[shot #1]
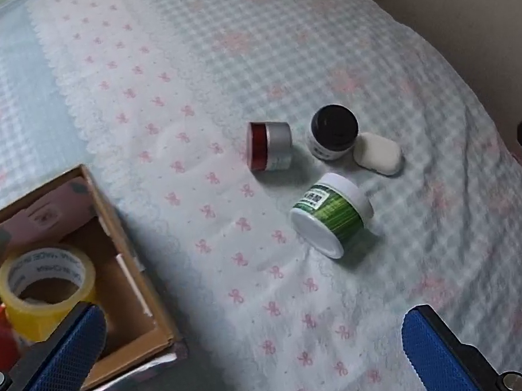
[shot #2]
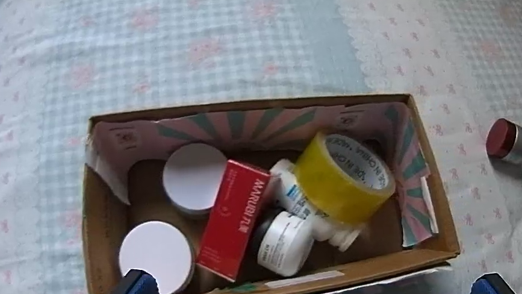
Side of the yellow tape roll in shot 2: right.
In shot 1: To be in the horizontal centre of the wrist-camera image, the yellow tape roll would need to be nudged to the right.
